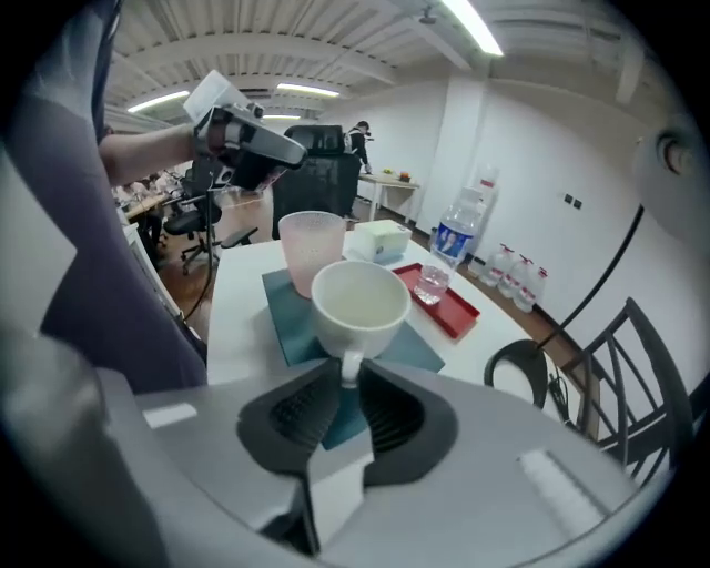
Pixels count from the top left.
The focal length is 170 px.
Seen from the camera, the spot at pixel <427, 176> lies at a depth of 239 centimeters.
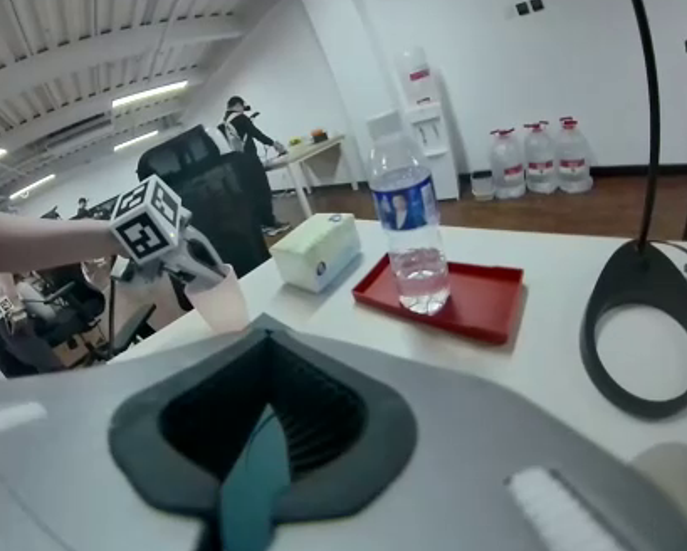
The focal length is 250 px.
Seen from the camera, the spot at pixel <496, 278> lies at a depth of 32 centimeters.
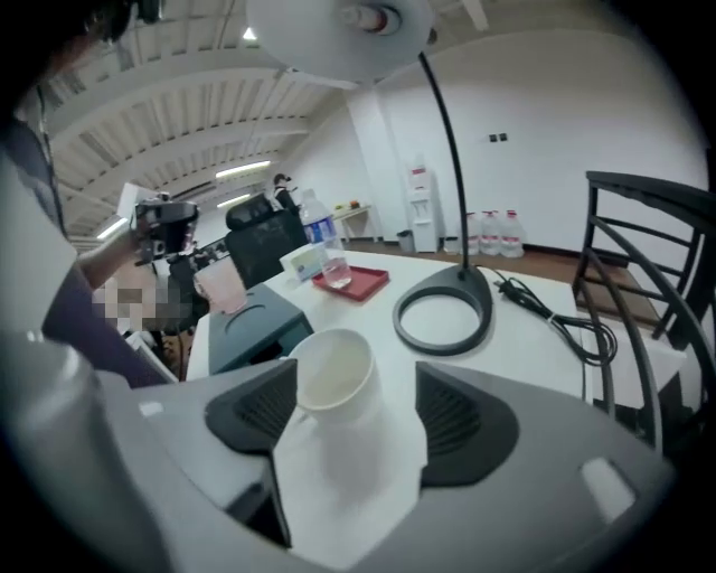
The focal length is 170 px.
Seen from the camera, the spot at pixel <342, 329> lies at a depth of 16 centimeters.
